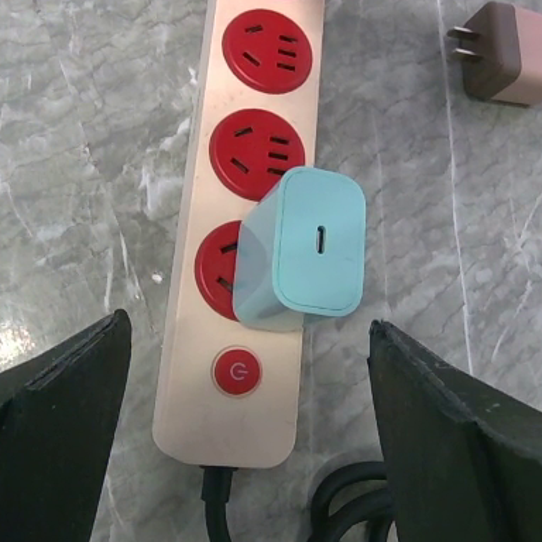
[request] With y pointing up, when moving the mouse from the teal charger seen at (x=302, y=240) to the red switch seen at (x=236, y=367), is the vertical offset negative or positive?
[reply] negative
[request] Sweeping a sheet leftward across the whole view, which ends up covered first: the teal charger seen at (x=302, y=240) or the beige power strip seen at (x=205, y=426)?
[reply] the teal charger
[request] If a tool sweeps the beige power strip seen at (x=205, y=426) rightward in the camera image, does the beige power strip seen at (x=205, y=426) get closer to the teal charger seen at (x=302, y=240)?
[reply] yes
